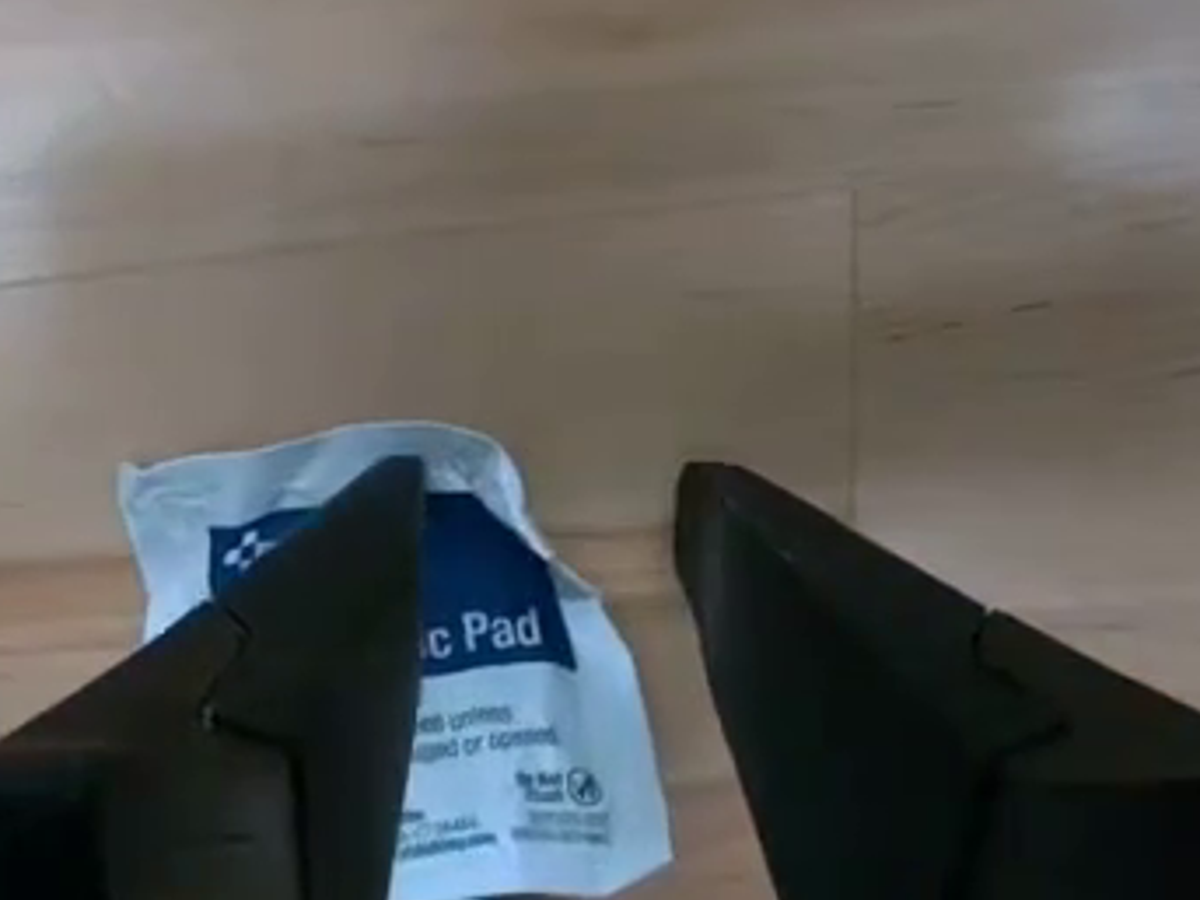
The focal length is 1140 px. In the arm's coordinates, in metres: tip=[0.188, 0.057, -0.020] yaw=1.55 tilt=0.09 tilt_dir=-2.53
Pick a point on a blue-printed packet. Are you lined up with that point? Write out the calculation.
Blue-printed packet: at (533, 786)
Where the gripper would land: (556, 518)
Error right in the picture ≈ -0.003 m
Error up in the picture ≈ -0.022 m
Picture right, in the arm's axes = (cos(yaw), sin(yaw)) = (cos(1.55), sin(1.55)) = (0.021, 1.000)
Picture up, in the arm's axes = (-sin(yaw), cos(yaw)) = (-1.000, 0.021)
Move = error right × picture right + error up × picture up = -0.003 × (0.021, 1.000) + (-0.022) × (-1.000, 0.021) = (0.022, -0.003) m
Target = tip + move = (0.188, 0.057) + (0.022, -0.003) = (0.210, 0.054) m
Distance to move = √(0.022² + (-0.003)²) = 0.022 m
Lined up (within 0.02 m)? 0.022 ≥ 0.02, so no
